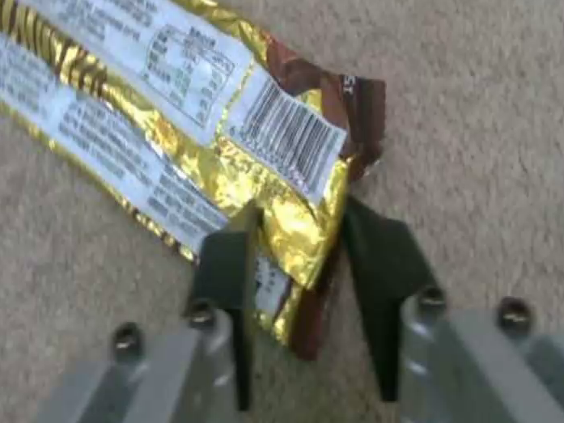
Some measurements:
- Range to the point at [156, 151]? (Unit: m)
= 0.139
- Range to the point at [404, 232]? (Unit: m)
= 0.105
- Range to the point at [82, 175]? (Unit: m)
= 0.144
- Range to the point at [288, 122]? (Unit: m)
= 0.125
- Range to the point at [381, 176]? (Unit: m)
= 0.138
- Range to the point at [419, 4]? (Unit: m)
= 0.158
